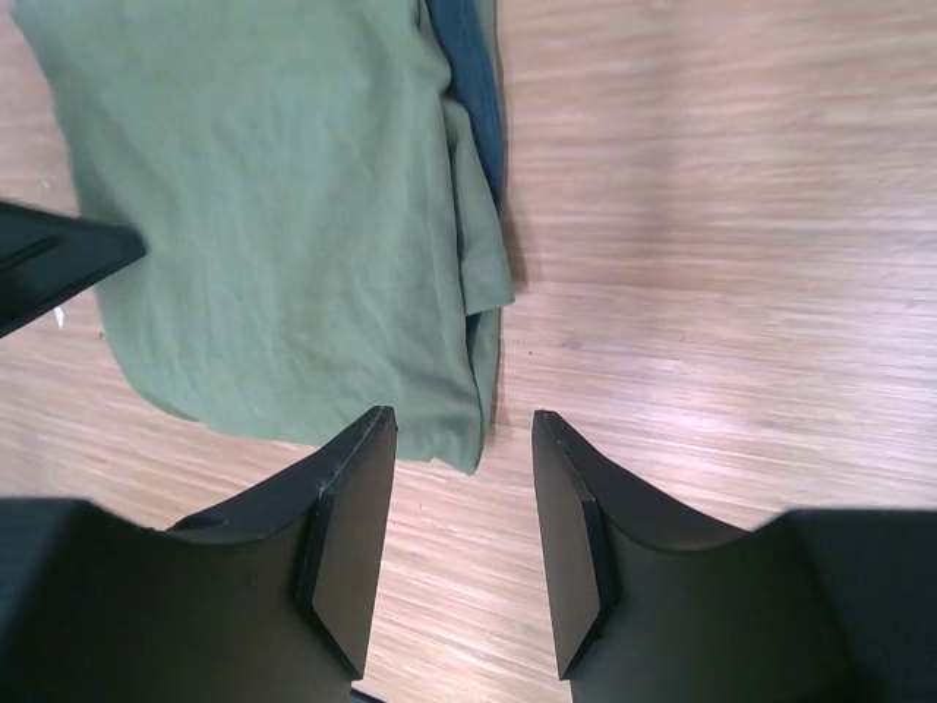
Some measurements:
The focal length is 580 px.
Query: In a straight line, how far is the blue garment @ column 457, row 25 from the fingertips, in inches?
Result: 6.3 in
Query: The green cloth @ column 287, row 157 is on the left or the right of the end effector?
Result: left
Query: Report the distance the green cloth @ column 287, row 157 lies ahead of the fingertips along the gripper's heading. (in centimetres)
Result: 13.6 cm
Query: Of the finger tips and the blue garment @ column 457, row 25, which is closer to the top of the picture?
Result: the blue garment @ column 457, row 25
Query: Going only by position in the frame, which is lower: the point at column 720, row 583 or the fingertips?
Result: the point at column 720, row 583
